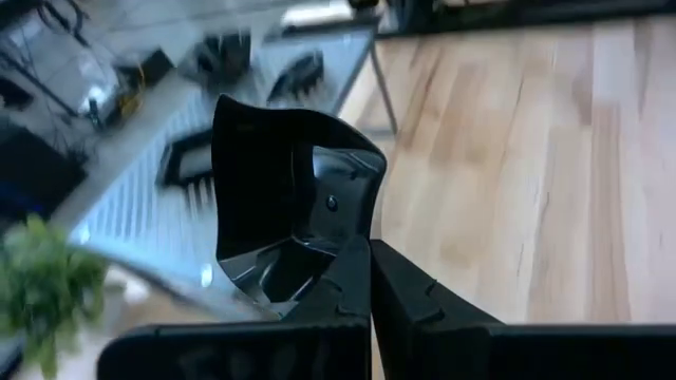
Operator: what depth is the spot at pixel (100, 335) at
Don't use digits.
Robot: Forty-four centimetres.
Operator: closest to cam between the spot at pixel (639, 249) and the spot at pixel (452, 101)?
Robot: The spot at pixel (639, 249).
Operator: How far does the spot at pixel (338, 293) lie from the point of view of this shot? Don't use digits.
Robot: Seven centimetres.
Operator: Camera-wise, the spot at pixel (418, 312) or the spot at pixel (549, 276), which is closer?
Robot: The spot at pixel (418, 312).
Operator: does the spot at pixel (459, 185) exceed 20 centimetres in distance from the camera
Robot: Yes.
